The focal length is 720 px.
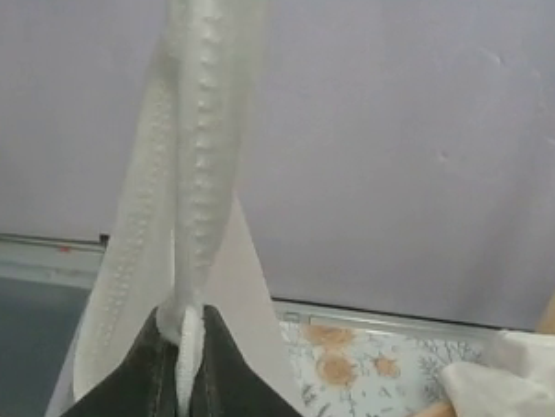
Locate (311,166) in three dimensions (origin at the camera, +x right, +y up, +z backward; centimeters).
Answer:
(2.5, 3.2, -56.1)

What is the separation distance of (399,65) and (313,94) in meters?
0.062

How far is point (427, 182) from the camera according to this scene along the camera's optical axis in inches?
22.18

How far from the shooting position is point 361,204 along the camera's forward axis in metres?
0.580

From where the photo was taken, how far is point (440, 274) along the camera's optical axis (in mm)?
619

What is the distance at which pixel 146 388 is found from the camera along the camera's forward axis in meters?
0.095

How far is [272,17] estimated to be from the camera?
489 mm

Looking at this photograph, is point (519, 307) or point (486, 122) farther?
point (519, 307)

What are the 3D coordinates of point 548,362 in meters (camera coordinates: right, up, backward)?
(0.173, -0.100, -0.483)

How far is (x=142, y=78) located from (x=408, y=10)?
18.8cm

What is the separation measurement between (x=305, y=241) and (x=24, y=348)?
0.242m

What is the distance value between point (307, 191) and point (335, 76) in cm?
10.2

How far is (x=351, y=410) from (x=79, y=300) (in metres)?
0.231

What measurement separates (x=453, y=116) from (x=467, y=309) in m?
0.193

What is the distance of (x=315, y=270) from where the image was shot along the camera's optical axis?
0.629 m

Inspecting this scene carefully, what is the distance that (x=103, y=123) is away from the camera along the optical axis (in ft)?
1.792

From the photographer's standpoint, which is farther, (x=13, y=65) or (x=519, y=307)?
(x=519, y=307)

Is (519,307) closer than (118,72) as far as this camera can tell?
No

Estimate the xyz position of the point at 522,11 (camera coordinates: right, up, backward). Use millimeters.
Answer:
(153, 124, -478)

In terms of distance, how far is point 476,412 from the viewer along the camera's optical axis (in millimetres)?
489

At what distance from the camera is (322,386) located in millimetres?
528
